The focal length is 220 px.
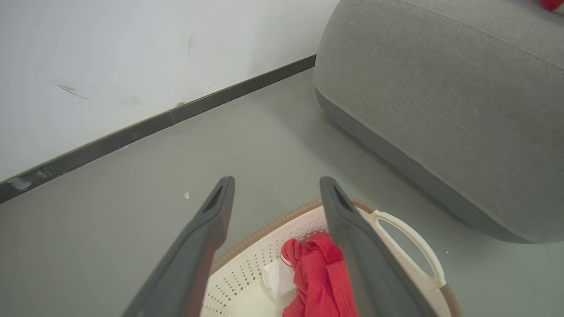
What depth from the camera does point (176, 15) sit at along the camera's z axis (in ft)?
1.495

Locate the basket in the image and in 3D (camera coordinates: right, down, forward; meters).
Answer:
(246,273), at (-0.056, 0.164, 0.328)

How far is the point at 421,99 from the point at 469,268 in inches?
14.30

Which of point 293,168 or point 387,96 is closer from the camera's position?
point 387,96

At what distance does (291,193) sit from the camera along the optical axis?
0.507m

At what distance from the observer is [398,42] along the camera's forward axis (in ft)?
1.158

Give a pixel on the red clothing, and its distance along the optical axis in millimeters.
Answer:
(320, 275), 307 millimeters

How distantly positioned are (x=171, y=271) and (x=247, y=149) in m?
0.533

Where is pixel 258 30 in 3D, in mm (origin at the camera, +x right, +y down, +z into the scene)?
(-70, -389, 602)

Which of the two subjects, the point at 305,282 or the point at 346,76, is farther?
the point at 346,76

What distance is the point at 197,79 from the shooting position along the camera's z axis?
583 mm

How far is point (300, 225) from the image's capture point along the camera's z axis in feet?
1.070

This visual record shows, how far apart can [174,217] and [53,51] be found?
383mm

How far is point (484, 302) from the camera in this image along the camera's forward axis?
15.19 inches

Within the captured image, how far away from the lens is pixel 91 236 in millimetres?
419

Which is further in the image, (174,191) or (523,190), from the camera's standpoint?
(174,191)

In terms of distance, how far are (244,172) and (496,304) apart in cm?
58.7

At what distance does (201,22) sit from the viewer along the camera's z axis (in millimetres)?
496

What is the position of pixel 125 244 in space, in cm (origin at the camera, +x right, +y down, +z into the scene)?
(-31.3, 15.4, 41.5)
